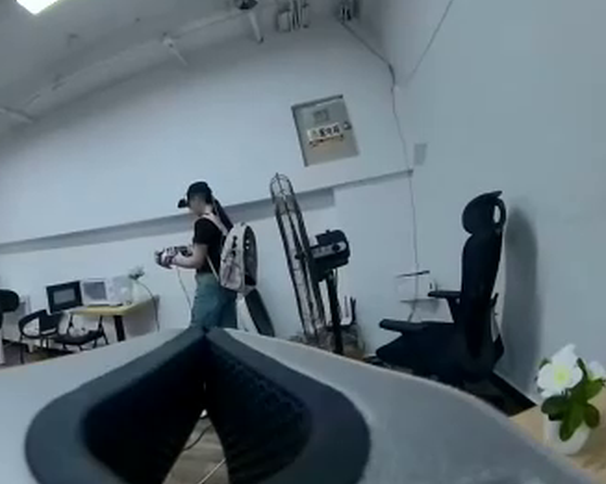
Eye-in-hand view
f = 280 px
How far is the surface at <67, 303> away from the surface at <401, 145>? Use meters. Around 3.01 meters.
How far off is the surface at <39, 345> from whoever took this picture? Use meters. Around 2.32 meters.
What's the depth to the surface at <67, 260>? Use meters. Around 2.26 meters.
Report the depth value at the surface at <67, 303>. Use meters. Around 1.80 meters.
